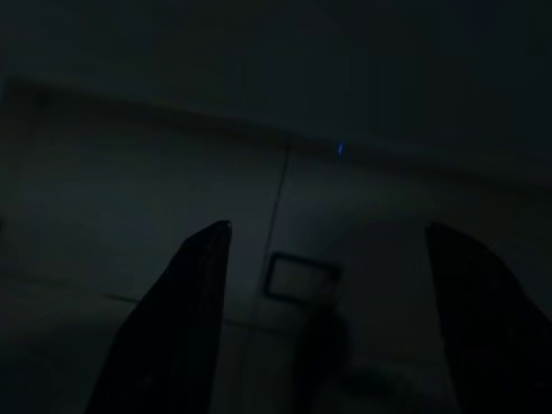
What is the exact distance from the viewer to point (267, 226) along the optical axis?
0.651 meters

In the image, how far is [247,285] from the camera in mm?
642

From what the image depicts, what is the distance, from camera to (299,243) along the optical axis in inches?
25.44

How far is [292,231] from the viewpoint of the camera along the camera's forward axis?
649 millimetres

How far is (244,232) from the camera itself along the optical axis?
652 mm

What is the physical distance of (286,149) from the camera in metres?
0.665
